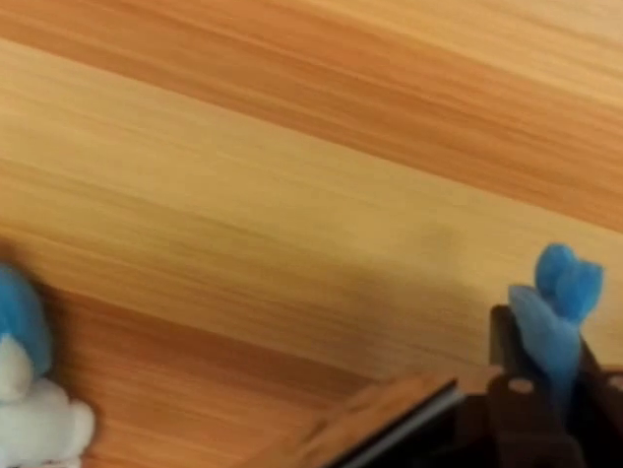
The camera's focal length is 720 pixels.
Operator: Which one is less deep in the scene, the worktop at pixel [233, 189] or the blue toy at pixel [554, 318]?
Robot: The blue toy
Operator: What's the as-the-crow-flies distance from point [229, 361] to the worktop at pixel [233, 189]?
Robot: Around 5.0 centimeters
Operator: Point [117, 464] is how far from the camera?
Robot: Around 22.6 centimeters
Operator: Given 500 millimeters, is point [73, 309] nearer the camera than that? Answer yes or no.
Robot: Yes
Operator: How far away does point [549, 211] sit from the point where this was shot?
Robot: Around 19.2 centimeters
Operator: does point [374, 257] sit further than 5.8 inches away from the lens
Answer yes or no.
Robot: Yes
